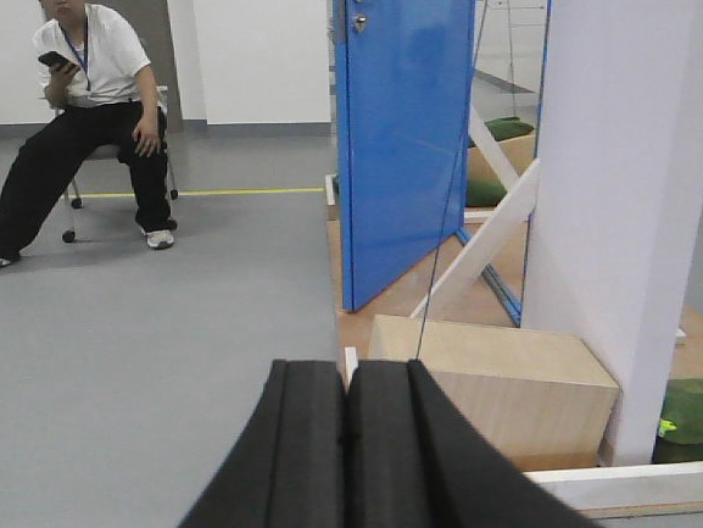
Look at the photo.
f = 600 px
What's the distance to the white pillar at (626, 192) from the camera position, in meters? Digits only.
1.217

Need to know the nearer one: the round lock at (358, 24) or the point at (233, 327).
round lock at (358, 24)

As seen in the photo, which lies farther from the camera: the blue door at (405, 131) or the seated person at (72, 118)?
seated person

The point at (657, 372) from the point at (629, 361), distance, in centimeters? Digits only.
5.8

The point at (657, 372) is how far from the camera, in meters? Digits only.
1.234

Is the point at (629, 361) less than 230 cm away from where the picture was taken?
yep

